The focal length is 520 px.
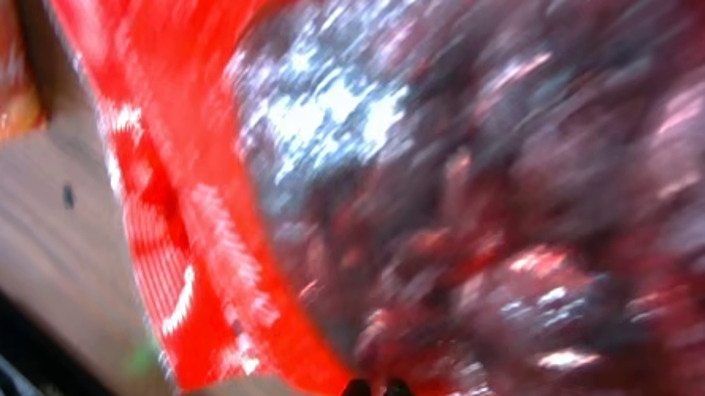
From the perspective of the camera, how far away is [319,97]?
8.3 cm

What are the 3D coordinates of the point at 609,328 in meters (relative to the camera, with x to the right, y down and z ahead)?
(0.038, 0.019, 0.074)

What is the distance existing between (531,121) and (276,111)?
0.137 ft

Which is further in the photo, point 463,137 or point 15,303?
point 15,303

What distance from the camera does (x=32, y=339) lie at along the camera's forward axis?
33.3 centimetres

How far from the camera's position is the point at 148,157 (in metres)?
0.12

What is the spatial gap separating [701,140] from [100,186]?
183 millimetres

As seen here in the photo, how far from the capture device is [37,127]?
18.3cm

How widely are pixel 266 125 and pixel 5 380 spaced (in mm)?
336

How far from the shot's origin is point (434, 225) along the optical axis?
0.266 feet

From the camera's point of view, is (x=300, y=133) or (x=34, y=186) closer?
(x=300, y=133)

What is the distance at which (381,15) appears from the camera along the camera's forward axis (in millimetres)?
74

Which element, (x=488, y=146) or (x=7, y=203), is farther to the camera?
(x=7, y=203)

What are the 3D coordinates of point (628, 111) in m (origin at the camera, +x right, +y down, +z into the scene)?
(0.035, -0.011, 0.063)

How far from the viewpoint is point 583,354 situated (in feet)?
0.26

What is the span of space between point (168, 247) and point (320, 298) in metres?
0.05

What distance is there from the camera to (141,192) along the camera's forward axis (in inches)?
4.87

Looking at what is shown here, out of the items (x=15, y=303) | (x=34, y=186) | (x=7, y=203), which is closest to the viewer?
(x=34, y=186)

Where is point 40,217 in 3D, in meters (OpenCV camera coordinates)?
(-0.142, 0.009, 0.239)

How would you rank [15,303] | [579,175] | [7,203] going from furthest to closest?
[15,303] > [7,203] > [579,175]

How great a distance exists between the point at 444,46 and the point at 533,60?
0.01 metres

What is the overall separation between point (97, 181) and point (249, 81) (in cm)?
12.3

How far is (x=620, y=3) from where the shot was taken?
60 mm
